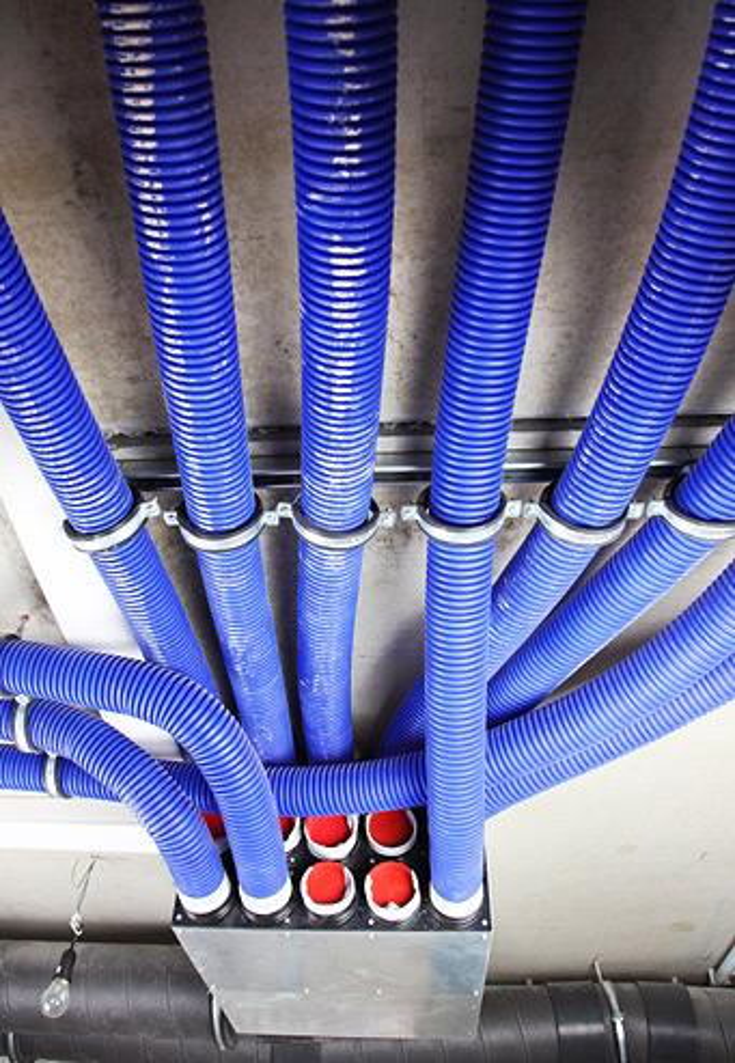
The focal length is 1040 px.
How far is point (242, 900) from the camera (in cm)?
141.2
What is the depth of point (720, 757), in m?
1.578
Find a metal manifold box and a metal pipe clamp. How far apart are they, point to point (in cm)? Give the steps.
Metal manifold box: at (343, 967), depth ≈ 149.1 cm
Metal pipe clamp: at (455, 529), depth ≈ 100.2 cm
Difference across the image ≈ 63.8 cm
Depth difference = 149.1 - 100.2 = 48.9 cm
Distance = √(difference across the image² + depth difference²) = √(63.8² + 48.9²) = 80.4 cm
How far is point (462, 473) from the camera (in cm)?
97.0
